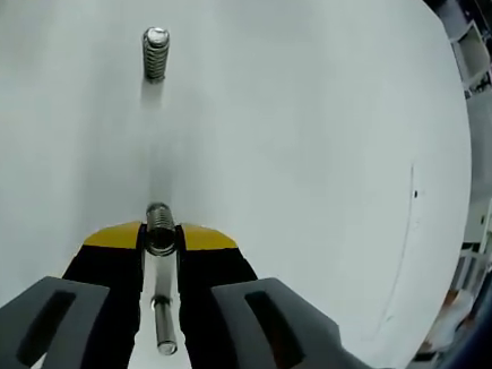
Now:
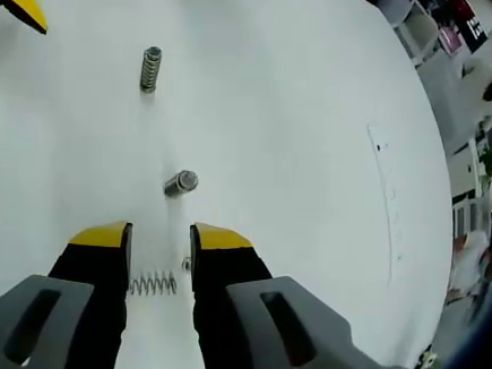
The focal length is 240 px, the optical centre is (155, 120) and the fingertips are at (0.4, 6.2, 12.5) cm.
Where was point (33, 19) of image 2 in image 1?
out of view
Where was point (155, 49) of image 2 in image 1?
[161, 34]
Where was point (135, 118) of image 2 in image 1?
[136, 109]
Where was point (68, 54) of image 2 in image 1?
[70, 23]
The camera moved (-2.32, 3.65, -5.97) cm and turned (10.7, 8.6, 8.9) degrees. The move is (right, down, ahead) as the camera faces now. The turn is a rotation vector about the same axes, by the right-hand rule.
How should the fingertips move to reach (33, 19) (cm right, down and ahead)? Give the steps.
Match in image 1: out of view, so can't triangulate
Depth by eye ≈ 16.6 cm
Right of the camera ≈ -10.0 cm
Down from the camera ≈ -8.3 cm
From the fingertips = (right, down, depth) − fingertips = (-10.0, -8.3, 16.6) − (0.4, 6.2, 12.5) = (-10.4, -14.5, 4.1) cm
If I closed now, would that point be between the fingertips? no
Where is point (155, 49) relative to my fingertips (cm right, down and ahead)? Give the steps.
Match in image 1: (161, 34)
Lens distortion: small
Corrected for the turn = (161, 34) rotated by (-10.7, -8.6, -8.9) degrees = (116, 84)
Disparity in x = 116 − 155 = -39 px
Pixels from centre = 116 − 155 = -39 px
Depth = (focal length × move right − pixels from centre × move ahead) ÷ disparity = (240 × (-2.32) − (-39) × (-5.97)) ÷ (-39) = (-556.8 − 232.83) ÷ (-39) = -789.63 ÷ (-39) = 20.2 cm
Right of the camera ≈ 0.0 cm
Down from the camera ≈ -6.3 cm
From the fingertips = (right, down, depth) − fingertips = (0.0, -6.3, 20.2) − (0.4, 6.2, 12.5) = (-0.4, -12.5, 7.7) cm
If I closed now, would that point be between the fingertips? no
